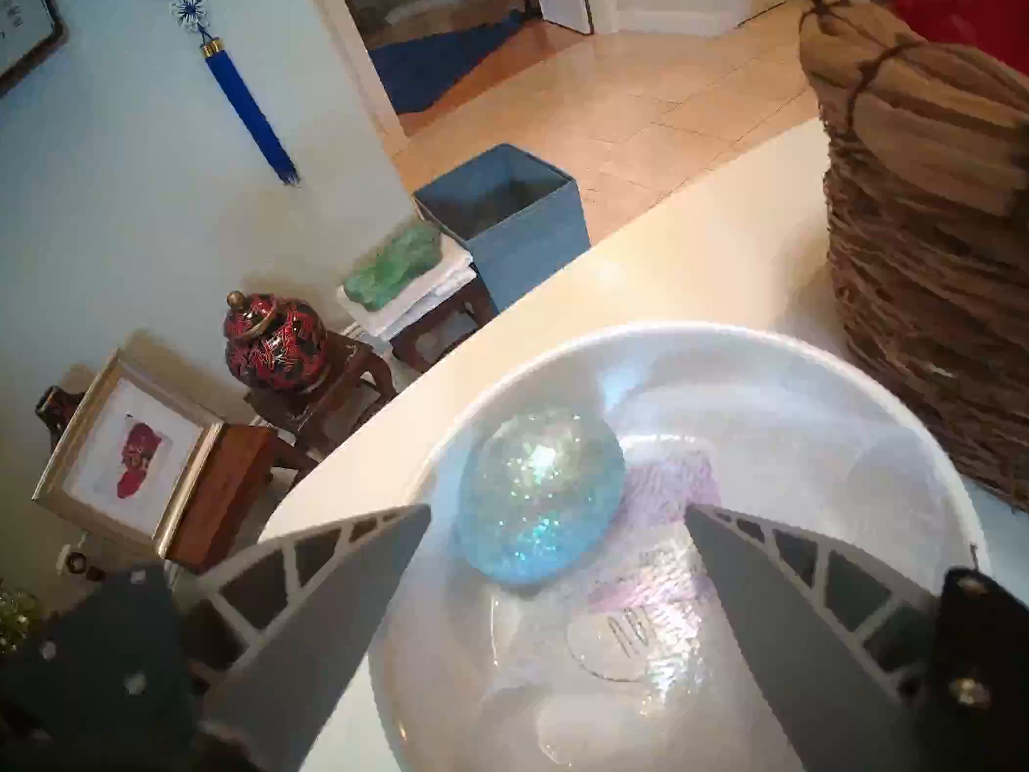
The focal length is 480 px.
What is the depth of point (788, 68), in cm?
201.7
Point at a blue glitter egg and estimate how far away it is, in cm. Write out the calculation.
Location: (540, 495)
Edges: (530, 585), (551, 406)
Size in the image = √((551 - 530)² + (585 - 406)²) = 180 px
True size ≈ 4.8 cm
Distance = focal length · true size / size in the image = 480 · 4.8 / 180 = 12.8 cm
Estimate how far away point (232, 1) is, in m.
0.753
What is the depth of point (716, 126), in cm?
180.1
